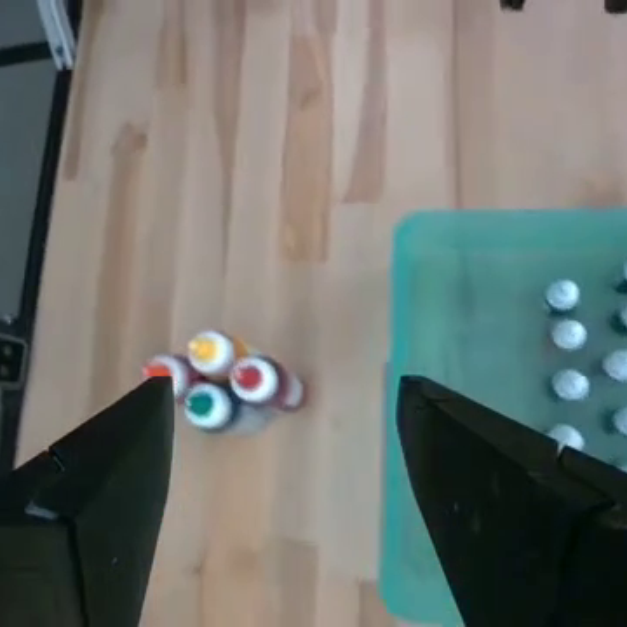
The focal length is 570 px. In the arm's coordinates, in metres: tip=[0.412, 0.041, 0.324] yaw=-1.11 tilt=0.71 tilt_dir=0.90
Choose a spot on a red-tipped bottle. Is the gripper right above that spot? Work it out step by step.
Red-tipped bottle: pixel (269, 385)
Where the gripper would land: (416, 451)
Error right in the picture ~ -0.079 m
Error up in the picture ~ 0.039 m
Picture right, in the arm's axes = (cos(yaw), sin(yaw)) = (cos(-1.11), sin(-1.11)) = (0.445, -0.896)
Picture up, in the arm's axes = (-sin(yaw), cos(yaw)) = (0.896, 0.445)
Move = error right * picture right + error up * picture up = -0.079 * (0.445, -0.896) + 0.039 * (0.896, 0.445) = (0.000, 0.088) m
Target = tip + move = (0.412, 0.041) + (0.000, 0.088) = (0.412, 0.129) m
Distance to move = sqrt(0.000**2 + 0.088**2) = 0.088 m
Lined up (within 0.02 m)? 0.088 >= 0.02, so no
